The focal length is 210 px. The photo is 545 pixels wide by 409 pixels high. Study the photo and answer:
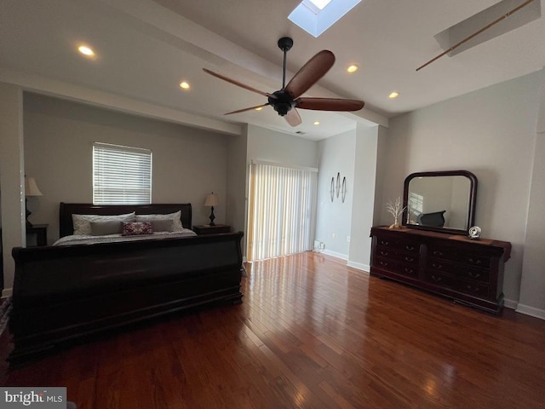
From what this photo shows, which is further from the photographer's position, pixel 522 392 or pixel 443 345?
pixel 443 345

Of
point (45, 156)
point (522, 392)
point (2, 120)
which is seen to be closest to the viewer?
point (522, 392)

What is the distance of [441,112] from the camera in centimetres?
336

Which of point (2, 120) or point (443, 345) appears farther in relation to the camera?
point (2, 120)

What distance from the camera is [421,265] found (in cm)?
315

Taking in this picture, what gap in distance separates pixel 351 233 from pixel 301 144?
7.83ft

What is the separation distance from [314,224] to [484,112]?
3.63 meters

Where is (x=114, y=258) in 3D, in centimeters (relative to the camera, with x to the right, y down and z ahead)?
(-154, 53, 208)

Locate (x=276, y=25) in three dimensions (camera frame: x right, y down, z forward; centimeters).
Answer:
(3, -156, 186)

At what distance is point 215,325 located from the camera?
223 cm

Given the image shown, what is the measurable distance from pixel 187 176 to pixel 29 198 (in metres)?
2.30

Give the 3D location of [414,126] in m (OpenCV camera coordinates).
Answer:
(2.45, -1.35, 3.68)

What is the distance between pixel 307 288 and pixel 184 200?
301 cm

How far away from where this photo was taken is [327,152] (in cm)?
522

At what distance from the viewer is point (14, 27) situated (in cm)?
192

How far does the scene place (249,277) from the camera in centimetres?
357

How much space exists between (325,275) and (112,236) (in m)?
3.49

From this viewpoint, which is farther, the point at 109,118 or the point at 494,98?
the point at 109,118

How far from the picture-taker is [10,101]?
2582mm

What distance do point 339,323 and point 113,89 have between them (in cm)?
427

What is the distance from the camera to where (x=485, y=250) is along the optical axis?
2594mm

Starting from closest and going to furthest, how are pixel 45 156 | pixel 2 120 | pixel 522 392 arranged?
pixel 522 392 → pixel 2 120 → pixel 45 156

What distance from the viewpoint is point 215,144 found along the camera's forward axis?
187 inches
